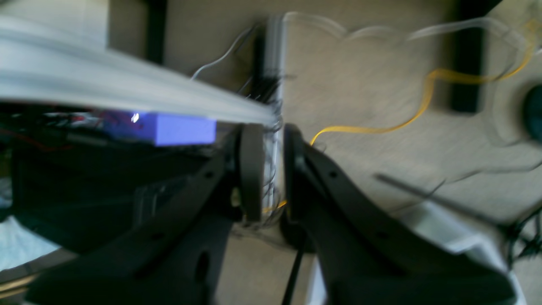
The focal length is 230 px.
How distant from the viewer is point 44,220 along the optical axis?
64.2 cm

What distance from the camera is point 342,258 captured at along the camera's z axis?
0.068 m

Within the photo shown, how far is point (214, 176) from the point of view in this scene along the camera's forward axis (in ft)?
0.274

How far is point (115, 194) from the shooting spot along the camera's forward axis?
564mm

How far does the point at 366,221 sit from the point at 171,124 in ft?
0.927

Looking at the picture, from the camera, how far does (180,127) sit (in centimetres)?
30.9

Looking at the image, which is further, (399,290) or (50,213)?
(50,213)

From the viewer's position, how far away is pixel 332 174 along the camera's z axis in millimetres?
85

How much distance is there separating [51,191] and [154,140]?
1.911 feet

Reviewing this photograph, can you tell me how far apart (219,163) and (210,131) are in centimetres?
28.8

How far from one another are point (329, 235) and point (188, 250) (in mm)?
44

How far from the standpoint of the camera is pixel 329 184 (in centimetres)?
7.8

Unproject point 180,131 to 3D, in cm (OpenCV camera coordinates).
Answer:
(-12.1, -2.8, 31.0)

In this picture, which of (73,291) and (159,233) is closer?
(73,291)

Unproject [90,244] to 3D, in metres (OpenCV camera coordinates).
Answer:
(-0.475, 0.240, 0.603)

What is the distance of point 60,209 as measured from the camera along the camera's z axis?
0.620 metres

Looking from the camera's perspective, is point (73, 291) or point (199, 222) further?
point (199, 222)

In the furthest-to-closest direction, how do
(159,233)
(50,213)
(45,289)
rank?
(50,213)
(159,233)
(45,289)

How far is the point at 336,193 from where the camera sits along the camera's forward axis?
0.242 ft

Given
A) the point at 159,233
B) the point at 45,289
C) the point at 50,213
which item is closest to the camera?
the point at 45,289

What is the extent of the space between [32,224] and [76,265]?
912mm

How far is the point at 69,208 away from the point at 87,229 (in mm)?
80

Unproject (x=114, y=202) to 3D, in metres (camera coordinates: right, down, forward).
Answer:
(-0.384, 0.122, 0.566)
